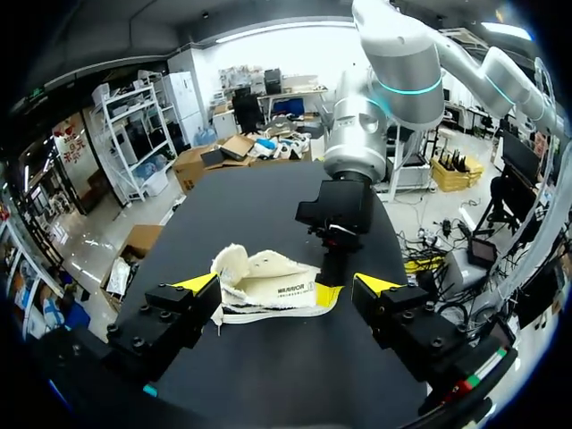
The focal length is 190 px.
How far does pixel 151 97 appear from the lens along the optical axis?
91.80 inches

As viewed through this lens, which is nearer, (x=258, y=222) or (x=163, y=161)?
(x=258, y=222)

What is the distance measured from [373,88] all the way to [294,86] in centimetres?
450.3

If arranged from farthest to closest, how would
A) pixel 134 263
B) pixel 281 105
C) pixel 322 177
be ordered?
pixel 281 105 > pixel 134 263 > pixel 322 177

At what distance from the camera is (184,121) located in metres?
3.20

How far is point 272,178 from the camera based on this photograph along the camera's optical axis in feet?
2.20

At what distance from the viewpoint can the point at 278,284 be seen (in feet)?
1.06

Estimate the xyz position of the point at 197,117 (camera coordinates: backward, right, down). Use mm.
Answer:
(-3626, -2087, -2123)

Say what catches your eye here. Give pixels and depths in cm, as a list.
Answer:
- shoe (268, 286): 32.1 cm

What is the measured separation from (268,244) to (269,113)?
13.318 ft

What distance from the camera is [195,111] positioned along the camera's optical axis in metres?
3.55

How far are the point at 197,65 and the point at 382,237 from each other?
199.44 inches

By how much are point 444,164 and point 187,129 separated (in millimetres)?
4427

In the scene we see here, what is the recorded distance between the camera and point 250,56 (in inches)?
134.67

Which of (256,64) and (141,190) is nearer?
(141,190)

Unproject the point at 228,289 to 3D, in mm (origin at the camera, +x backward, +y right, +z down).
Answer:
(-222, -77, 103)

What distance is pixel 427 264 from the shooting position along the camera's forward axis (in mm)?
1002

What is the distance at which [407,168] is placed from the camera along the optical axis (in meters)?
1.47
